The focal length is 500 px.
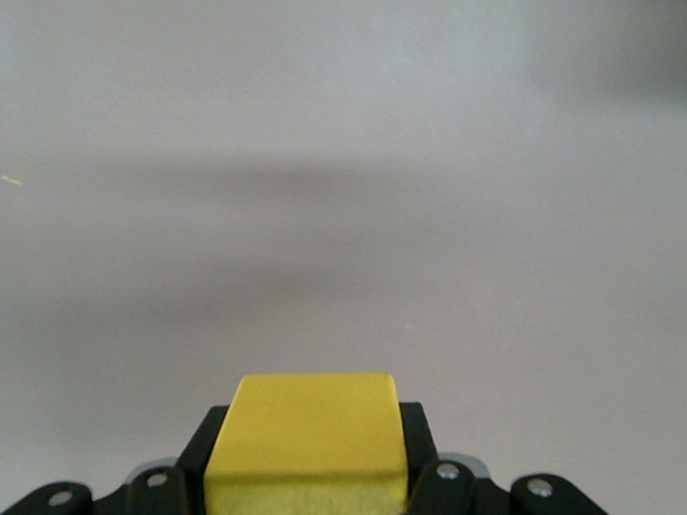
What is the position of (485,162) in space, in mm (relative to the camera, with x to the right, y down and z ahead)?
(124, -83, 431)

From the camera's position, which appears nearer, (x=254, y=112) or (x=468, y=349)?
(x=254, y=112)

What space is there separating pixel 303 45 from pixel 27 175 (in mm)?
275

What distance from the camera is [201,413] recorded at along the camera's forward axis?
51.4 cm

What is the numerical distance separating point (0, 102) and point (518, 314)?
0.504 m

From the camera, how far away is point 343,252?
0.459 metres

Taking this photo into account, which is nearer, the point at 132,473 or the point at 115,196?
the point at 115,196

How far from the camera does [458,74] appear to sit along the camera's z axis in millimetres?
411

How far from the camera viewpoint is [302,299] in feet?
1.555

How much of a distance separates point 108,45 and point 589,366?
1.728 feet

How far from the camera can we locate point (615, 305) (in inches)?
18.30

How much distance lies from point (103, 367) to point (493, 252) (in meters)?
0.397

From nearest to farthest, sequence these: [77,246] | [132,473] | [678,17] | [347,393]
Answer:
[347,393]
[678,17]
[77,246]
[132,473]

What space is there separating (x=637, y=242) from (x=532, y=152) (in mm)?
130

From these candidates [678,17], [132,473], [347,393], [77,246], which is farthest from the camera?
[132,473]

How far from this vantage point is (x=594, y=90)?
0.411 m

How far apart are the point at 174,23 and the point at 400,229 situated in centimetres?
25.9

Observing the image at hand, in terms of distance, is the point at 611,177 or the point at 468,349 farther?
the point at 468,349

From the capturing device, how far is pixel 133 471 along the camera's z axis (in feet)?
1.761

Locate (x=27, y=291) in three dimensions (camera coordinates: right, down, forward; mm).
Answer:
(-305, 33, 482)

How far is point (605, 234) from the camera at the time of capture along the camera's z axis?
446 millimetres

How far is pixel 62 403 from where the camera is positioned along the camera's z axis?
20.32 inches

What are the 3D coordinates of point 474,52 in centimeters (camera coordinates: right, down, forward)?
(10.9, -17.0, 40.6)
